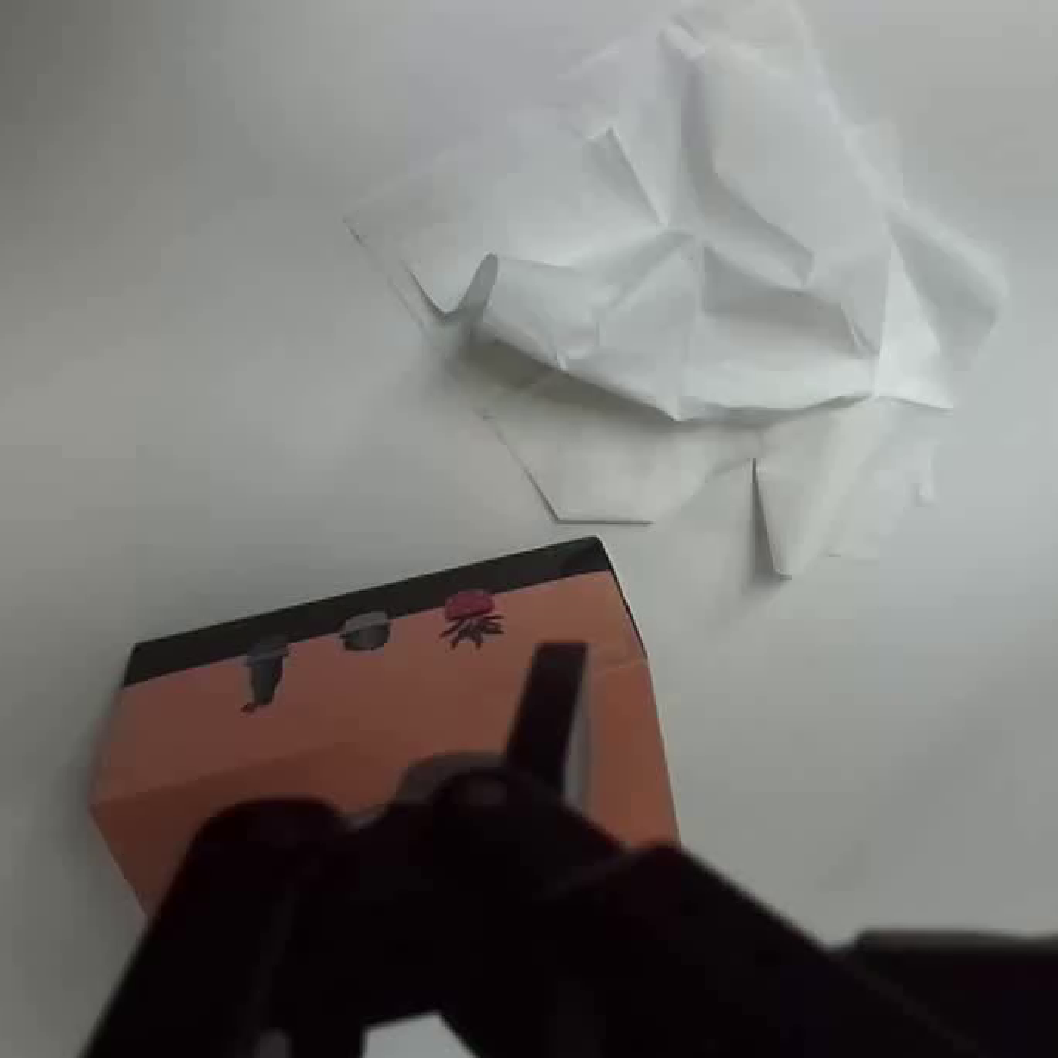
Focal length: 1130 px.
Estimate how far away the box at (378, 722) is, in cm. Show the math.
True span: about 23.9 cm
Endpoints: (99, 760), (651, 686)
Apparent span = sqrt((651 - 99)^2 + (760 - 686)^2) = 557 px
Depth = focal length * true span / apparent span = 1130 * 23.9 / 557 = 48.5 cm
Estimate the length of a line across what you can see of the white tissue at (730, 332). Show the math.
True span: about 29.3 cm
Endpoints: (555, 85), (877, 539)
Apparent span = sqrt((877 - 555)^2 + (539 - 85)^2) = 557 px
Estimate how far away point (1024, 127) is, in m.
0.552
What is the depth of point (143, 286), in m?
0.488
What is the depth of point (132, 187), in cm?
46.8
